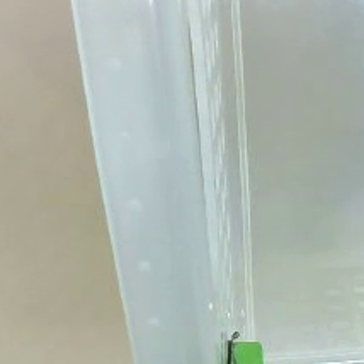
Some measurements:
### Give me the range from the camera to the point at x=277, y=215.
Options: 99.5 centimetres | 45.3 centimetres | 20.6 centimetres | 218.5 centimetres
20.6 centimetres

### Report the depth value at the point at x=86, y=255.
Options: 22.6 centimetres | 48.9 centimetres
22.6 centimetres

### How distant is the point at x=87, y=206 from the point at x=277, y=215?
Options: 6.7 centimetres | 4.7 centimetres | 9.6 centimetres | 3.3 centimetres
6.7 centimetres

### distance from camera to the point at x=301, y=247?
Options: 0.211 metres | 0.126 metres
0.211 metres

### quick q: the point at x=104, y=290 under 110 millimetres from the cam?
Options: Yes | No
No

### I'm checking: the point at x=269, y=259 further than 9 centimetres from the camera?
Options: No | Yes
Yes

